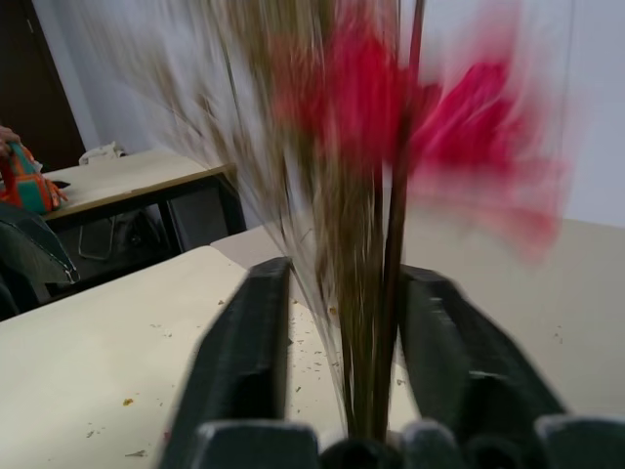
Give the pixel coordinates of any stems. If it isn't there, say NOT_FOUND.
376,321
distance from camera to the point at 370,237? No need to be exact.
Around 0.09 metres
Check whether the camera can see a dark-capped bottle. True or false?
False
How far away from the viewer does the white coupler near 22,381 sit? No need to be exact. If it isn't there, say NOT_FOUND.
NOT_FOUND
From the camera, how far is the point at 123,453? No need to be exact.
Around 0.30 metres
